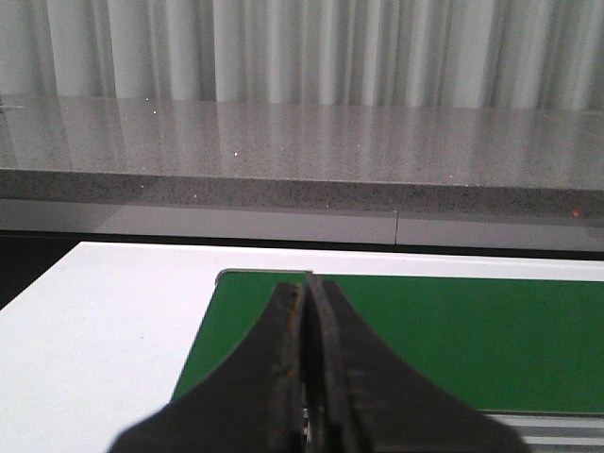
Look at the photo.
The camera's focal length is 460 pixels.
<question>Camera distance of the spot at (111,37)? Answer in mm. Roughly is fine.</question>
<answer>1044</answer>
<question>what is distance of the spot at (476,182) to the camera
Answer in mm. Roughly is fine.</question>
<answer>562</answer>
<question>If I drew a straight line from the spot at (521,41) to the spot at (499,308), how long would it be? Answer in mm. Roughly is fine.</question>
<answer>880</answer>
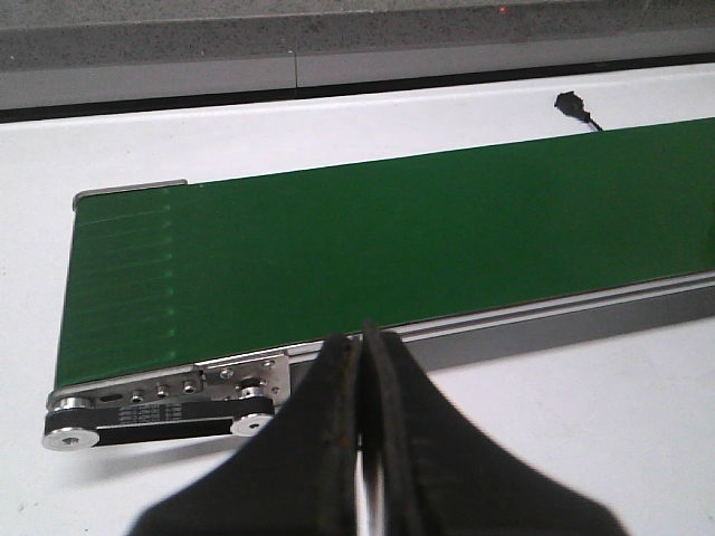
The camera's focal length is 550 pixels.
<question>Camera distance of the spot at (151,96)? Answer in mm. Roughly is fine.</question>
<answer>563</answer>
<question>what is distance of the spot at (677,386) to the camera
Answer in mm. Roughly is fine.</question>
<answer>393</answer>
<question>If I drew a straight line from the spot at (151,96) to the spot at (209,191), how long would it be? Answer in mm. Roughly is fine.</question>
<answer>220</answer>
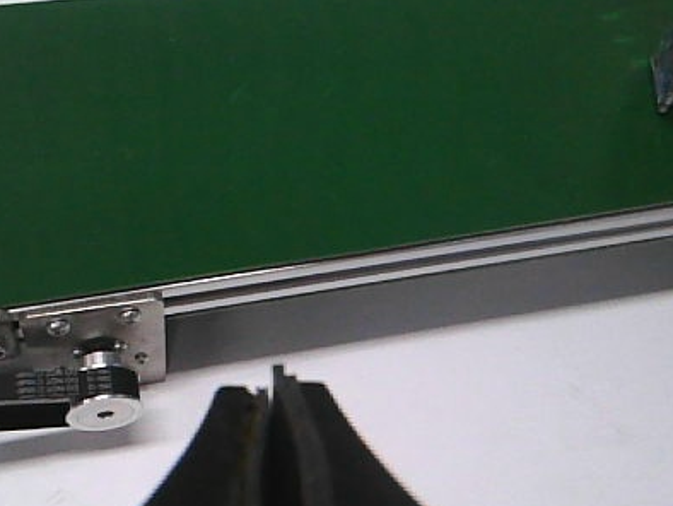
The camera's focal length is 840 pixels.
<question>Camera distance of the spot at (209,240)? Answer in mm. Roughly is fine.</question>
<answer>300</answer>
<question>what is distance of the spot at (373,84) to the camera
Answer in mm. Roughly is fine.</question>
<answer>352</answer>
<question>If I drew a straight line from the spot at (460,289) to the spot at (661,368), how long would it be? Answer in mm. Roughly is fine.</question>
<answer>90</answer>
